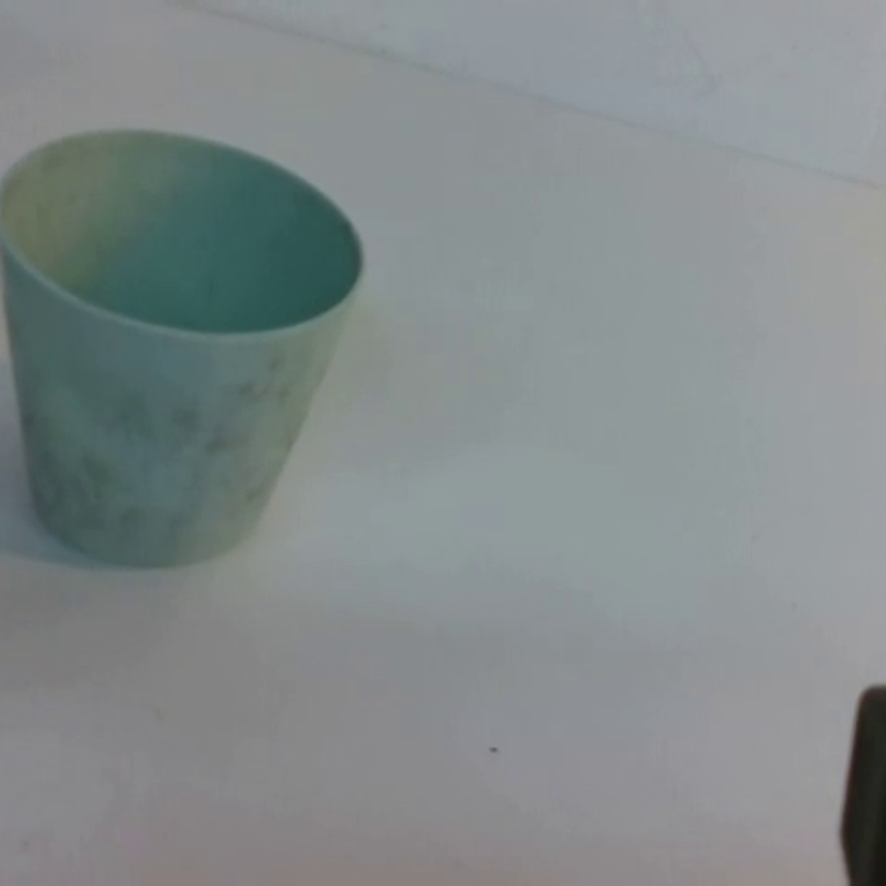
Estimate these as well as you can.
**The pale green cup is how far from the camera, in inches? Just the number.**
8.9

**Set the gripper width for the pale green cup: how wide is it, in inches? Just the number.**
2.9

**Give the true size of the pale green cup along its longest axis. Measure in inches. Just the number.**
4.2

